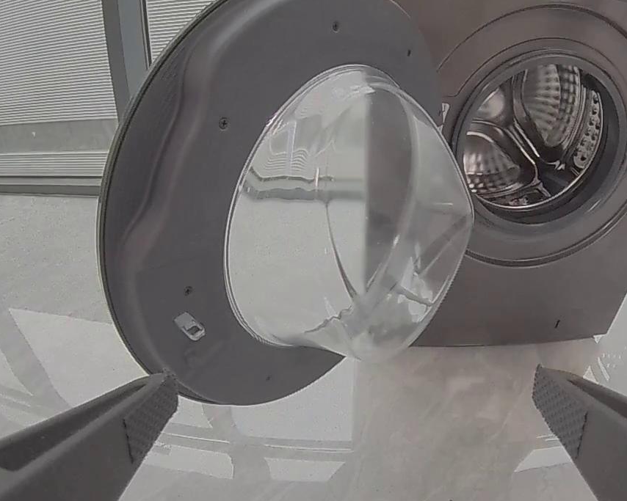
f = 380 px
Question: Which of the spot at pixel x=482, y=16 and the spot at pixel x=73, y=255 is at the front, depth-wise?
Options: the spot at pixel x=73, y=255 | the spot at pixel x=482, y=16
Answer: the spot at pixel x=482, y=16

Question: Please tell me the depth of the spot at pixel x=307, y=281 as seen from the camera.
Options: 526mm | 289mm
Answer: 289mm

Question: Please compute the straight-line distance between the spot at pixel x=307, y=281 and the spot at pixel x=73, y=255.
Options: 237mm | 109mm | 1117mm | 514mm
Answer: 1117mm

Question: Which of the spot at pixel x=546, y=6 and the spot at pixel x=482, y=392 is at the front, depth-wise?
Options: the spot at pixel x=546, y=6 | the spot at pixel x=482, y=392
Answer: the spot at pixel x=546, y=6

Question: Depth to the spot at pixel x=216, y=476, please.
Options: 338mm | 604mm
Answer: 604mm

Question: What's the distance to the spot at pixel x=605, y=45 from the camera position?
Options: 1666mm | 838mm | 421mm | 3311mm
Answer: 421mm

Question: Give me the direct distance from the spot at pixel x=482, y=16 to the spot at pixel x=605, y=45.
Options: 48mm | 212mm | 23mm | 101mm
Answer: 212mm

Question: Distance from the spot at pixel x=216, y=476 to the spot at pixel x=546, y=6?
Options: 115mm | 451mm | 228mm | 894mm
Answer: 894mm

